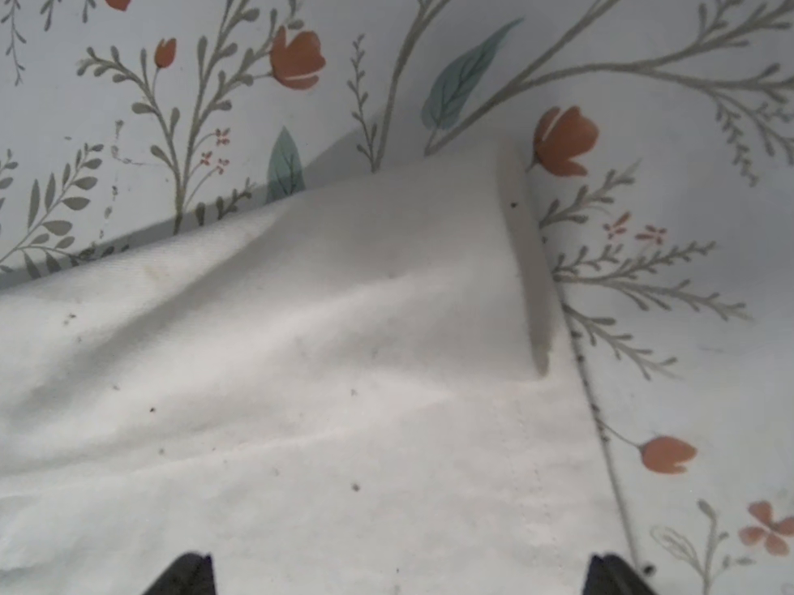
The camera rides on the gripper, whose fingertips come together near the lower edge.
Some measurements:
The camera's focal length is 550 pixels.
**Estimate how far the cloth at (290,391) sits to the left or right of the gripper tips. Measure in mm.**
30 millimetres left.

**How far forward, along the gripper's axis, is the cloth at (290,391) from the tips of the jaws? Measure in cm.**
About 6.2 centimetres.

